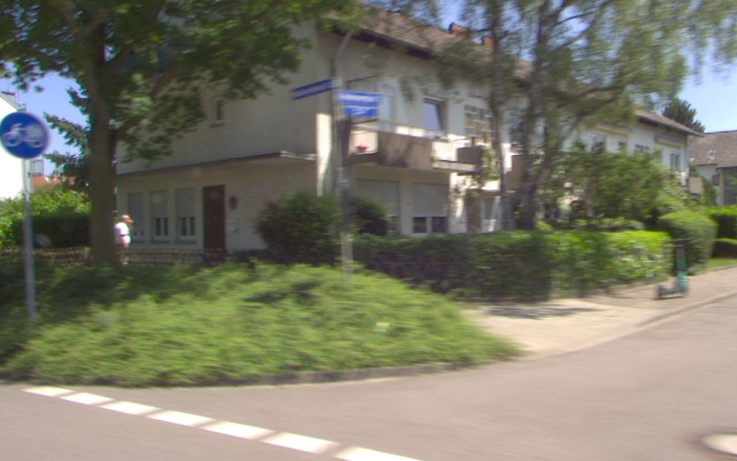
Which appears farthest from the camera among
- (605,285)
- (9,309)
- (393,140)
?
(393,140)

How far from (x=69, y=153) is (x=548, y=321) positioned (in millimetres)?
36897

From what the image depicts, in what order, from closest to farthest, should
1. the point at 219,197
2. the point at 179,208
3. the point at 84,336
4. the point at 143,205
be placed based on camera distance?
the point at 84,336
the point at 219,197
the point at 179,208
the point at 143,205

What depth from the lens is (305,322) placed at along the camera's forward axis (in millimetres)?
7850

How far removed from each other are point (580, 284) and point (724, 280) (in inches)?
281

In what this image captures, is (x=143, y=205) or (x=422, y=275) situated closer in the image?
(x=422, y=275)

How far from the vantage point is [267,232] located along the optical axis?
1407 cm

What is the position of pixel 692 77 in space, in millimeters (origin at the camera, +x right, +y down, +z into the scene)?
(6822, -3092, 12736)

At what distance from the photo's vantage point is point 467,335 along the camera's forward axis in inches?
314

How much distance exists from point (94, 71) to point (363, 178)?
883cm

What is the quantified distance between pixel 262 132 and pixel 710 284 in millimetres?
13283

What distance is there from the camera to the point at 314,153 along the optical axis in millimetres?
17172

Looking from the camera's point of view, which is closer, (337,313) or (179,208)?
(337,313)

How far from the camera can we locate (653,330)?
9.87m

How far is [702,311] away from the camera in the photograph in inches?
474

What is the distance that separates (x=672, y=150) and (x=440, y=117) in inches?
841

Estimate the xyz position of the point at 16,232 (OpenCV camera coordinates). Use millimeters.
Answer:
(-12543, 71, 23844)

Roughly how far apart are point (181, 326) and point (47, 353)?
57.4 inches

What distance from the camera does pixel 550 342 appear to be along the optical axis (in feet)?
29.1

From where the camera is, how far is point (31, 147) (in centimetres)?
850

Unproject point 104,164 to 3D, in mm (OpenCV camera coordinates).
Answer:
(-4647, -1123, 11656)

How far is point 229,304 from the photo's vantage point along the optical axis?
875 centimetres
